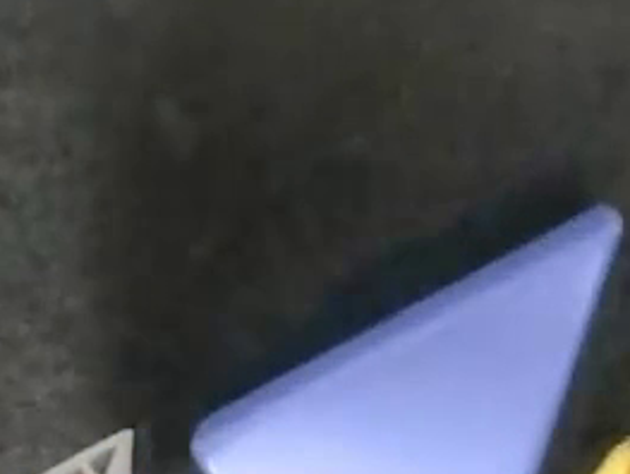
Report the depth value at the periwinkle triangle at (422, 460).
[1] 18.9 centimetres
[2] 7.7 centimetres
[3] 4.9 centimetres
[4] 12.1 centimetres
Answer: [4] 12.1 centimetres
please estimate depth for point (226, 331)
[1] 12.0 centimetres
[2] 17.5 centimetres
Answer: [1] 12.0 centimetres
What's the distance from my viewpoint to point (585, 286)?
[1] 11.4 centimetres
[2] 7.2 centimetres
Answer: [1] 11.4 centimetres
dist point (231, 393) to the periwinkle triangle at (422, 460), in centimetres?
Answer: 2.2 centimetres
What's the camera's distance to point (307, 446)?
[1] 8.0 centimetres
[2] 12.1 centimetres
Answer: [2] 12.1 centimetres
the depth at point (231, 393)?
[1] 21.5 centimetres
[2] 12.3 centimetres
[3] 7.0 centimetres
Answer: [2] 12.3 centimetres
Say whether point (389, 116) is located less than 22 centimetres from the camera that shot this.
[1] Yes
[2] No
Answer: [1] Yes
